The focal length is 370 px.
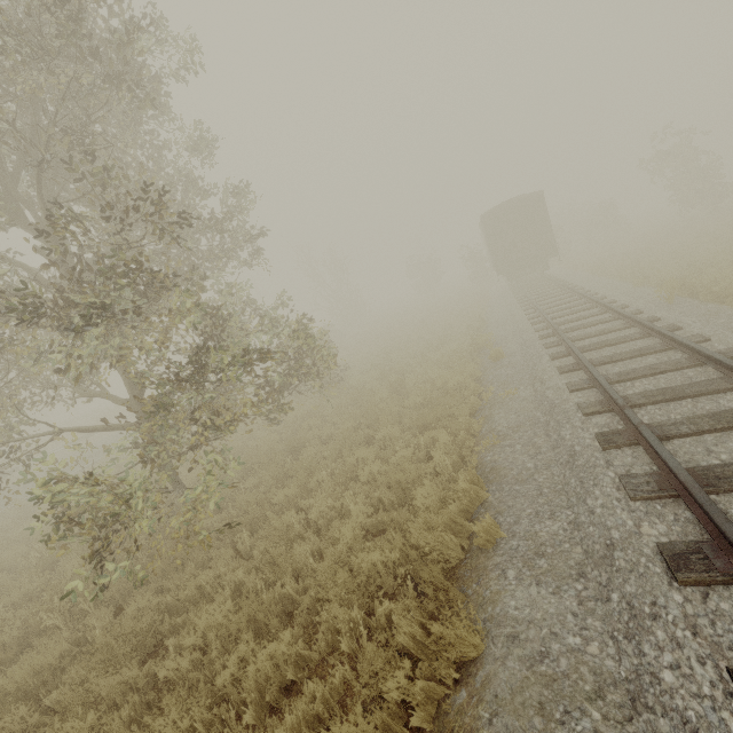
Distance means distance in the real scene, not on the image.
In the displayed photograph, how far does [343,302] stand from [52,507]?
111 feet

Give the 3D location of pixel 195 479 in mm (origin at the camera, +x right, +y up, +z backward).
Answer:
(-4792, -3157, -10258)

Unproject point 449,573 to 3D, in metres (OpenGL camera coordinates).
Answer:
(1.01, -2.52, -4.47)

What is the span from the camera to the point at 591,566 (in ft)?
11.1

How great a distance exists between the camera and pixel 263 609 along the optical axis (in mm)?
4562

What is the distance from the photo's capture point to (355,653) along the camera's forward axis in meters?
4.03

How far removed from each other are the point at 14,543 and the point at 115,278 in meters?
10.7

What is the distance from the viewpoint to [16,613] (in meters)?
6.32

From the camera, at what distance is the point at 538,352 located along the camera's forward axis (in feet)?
30.9

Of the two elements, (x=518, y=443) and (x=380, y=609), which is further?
(x=518, y=443)

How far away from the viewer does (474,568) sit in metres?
4.11

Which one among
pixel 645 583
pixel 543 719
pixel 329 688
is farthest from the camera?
pixel 329 688

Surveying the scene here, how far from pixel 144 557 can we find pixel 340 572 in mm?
5134

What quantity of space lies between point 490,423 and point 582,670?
15.0ft

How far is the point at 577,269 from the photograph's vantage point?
2200 centimetres

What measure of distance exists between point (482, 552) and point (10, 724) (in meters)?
5.59

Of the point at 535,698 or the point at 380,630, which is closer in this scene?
the point at 535,698

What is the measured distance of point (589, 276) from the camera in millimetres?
18406

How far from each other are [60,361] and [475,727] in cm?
686

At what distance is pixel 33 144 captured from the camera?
6.02m

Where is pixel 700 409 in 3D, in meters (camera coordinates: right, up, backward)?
(4.39, -0.57, -4.82)

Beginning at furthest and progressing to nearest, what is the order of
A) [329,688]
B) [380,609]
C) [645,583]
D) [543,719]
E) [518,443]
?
[518,443] → [380,609] → [329,688] → [645,583] → [543,719]

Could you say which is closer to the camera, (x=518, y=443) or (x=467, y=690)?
(x=467, y=690)
